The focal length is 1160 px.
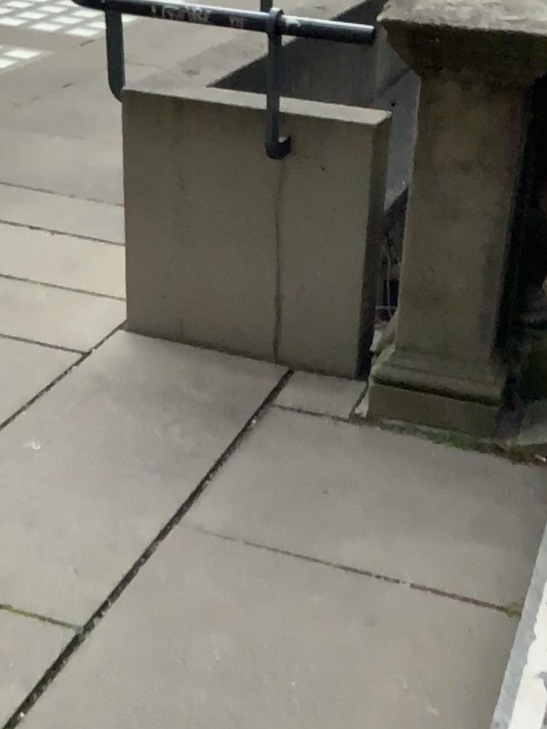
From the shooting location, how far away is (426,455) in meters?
3.15

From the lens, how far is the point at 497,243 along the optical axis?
2995 mm

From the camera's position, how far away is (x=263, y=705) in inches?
89.5

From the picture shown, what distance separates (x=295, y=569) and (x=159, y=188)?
4.37ft

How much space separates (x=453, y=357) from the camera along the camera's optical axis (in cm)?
315

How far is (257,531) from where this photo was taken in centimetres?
280

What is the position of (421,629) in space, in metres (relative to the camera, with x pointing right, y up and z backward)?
(0.32, -0.57, -2.50)

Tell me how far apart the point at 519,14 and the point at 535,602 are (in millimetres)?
1355

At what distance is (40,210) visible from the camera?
4563mm

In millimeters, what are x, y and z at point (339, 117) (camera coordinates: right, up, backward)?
(180, 670, -3134)

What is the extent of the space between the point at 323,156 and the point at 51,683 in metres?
1.61

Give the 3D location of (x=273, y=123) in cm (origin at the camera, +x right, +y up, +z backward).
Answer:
(0, 67, -321)

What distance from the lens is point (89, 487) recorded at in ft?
9.55

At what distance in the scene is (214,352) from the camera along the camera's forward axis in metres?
3.59

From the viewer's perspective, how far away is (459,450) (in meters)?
3.18
